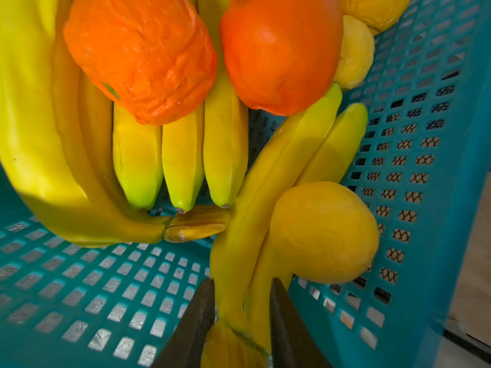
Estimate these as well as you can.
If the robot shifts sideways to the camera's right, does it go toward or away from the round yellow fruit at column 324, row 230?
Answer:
toward
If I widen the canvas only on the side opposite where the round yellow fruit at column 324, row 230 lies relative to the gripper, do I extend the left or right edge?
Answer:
left
